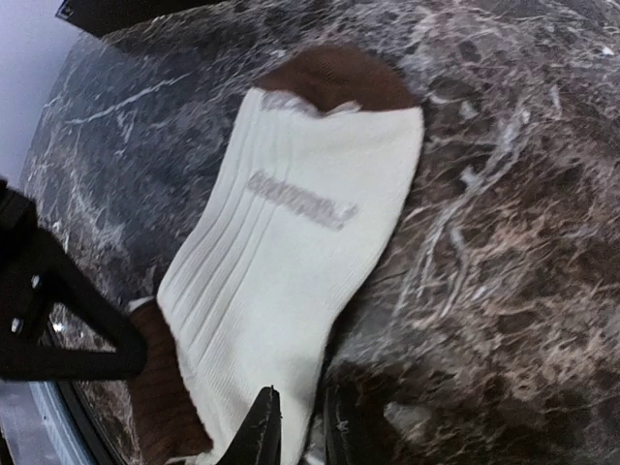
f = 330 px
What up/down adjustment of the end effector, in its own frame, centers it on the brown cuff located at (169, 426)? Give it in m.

down by 0.036 m

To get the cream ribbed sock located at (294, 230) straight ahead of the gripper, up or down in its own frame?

up

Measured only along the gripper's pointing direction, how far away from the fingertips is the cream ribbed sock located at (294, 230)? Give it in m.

0.042 m

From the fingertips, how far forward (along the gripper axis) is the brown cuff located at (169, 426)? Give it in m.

0.007 m

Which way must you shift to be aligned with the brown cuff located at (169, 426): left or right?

left

